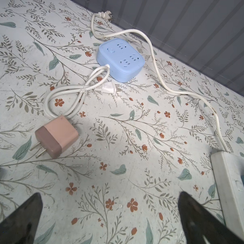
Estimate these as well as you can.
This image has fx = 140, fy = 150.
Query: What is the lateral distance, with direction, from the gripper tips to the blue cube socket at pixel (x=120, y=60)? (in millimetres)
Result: Close to 28mm right.
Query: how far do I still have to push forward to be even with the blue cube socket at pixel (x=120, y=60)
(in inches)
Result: Around 10.6in forward.
